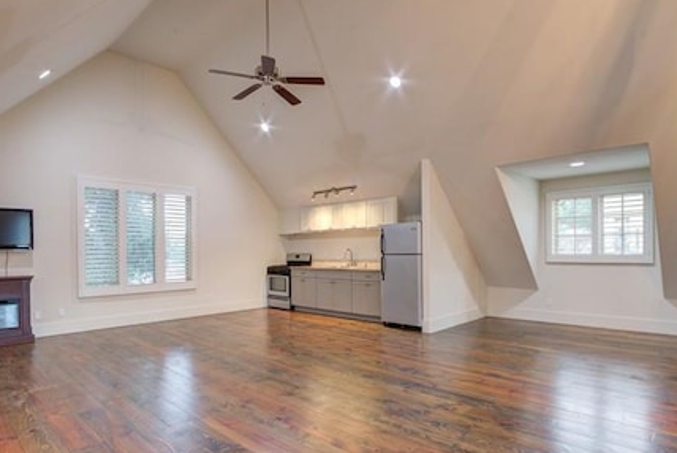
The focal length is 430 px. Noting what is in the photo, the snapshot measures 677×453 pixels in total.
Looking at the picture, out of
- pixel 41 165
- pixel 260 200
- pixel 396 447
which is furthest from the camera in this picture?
pixel 260 200

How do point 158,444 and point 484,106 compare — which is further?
point 484,106

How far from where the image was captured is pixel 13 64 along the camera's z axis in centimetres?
370

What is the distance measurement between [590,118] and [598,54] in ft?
2.44

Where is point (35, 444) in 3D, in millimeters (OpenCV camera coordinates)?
(-1959, 1408, 2585)

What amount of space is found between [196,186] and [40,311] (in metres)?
3.22

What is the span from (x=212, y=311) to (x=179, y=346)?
2564mm

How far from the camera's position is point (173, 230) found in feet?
24.5

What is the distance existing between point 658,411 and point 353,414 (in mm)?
2302

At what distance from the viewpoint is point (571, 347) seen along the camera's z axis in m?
5.19

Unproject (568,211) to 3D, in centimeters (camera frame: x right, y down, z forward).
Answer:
(367, -21, 699)

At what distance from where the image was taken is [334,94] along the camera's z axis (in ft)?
20.5

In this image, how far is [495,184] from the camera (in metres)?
5.99

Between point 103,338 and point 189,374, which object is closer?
point 189,374

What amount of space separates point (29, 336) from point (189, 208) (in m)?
3.19

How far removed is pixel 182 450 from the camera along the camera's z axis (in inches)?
98.8

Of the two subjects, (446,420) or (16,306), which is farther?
(16,306)

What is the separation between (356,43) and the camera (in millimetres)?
5455

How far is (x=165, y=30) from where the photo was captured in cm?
618

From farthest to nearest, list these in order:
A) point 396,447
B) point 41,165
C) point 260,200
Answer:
point 260,200, point 41,165, point 396,447

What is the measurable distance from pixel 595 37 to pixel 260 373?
4.55 m

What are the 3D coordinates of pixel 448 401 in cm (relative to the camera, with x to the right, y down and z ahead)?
(88, 142, 337)

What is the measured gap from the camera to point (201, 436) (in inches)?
107
